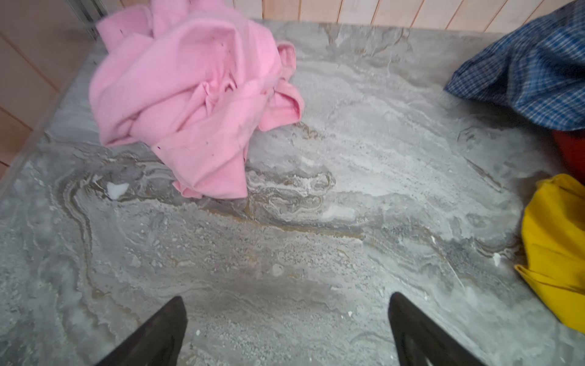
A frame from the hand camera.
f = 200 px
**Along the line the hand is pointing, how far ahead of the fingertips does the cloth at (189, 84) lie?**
About 14.6cm.

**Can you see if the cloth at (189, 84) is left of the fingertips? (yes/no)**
Yes.

